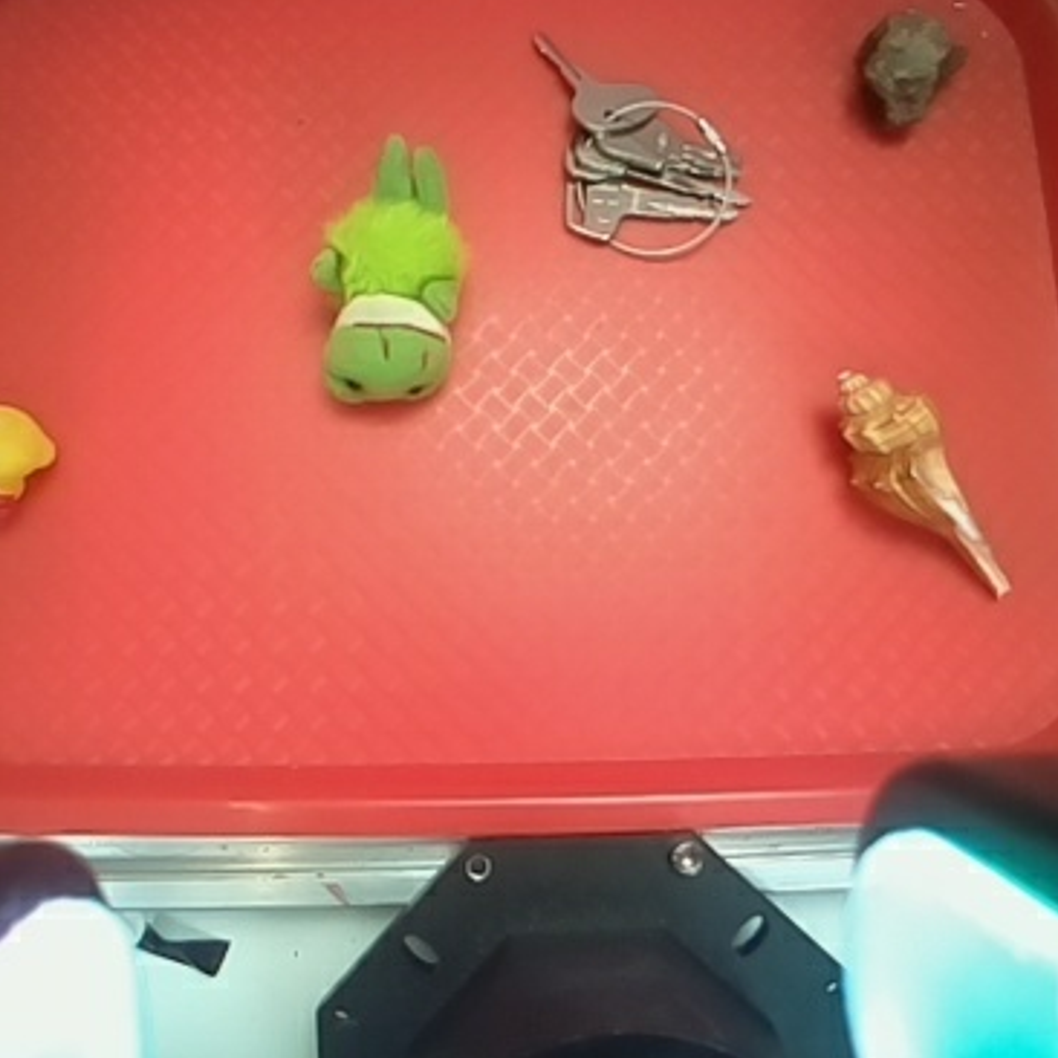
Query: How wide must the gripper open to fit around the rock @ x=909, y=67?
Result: 29 millimetres
